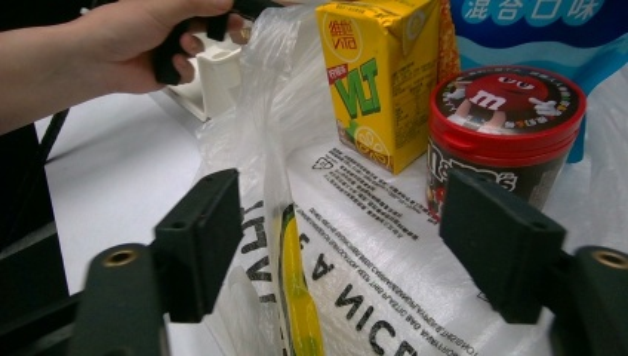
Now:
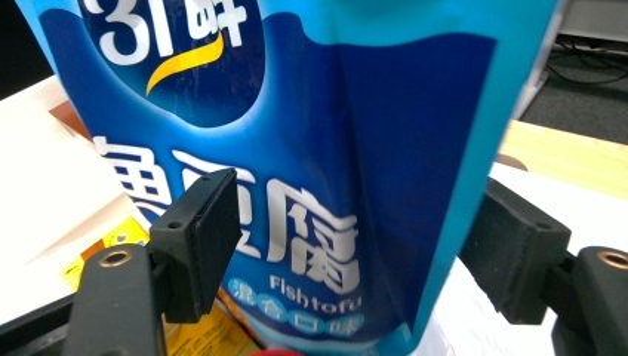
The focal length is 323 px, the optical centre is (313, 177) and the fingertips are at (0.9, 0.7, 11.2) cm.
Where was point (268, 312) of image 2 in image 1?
[503, 15]
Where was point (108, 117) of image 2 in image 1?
out of view
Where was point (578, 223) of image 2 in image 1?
out of view
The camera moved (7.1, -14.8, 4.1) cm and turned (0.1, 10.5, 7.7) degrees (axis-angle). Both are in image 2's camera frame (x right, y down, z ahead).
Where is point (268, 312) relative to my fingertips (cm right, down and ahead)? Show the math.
In image 1: (503, 15)
Lens distortion: small
Corrected for the turn = (503, 15) rotated by (-0.1, -10.5, -7.7) degrees = (410, 10)
Shift in y = 10 - 312 = -302 px
Pixels from centre = 10 - 177 = -167 px
Depth = (focal length * move down - pixels from centre * move ahead) / shift = (323 * (-14.8) - (-167) * 4.1) / (-302) = (-4780.4 - (-684.7)) / (-302) = -4095.7 / (-302) = 13.6 cm
Right of the camera = (x - centre x) * depth / focal length = (268 - 313) * 13.6 / 323 = -1.9 cm
Down from the camera = (y - centre y) * depth / focal length = (312 - 177) * 13.6 / 323 = 5.7 cm
Offset = (right, down, depth) - fingertips = (-1.9, 5.7, 13.6) - (0.9, 0.7, 11.2) = (-2.8, 5.0, 2.4) cm
Between the fingers? no
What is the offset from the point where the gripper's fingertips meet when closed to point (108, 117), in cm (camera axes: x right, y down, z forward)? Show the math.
In image 1: out of view, so can't triangulate
Estimated depth ~ 11.8 cm
Right of the camera = (x - centre x) * depth / focal length = (108 - 313) * 11.8 / 323 = -7.5 cm
Down from the camera = (y - centre y) * depth / focal length = (117 - 177) * 11.8 / 323 = -2.2 cm
Offset = (right, down, depth) - fingertips = (-7.5, -2.2, 11.8) - (0.9, 0.7, 11.2) = (-8.4, -2.9, 0.6) cm
Between the fingers? no
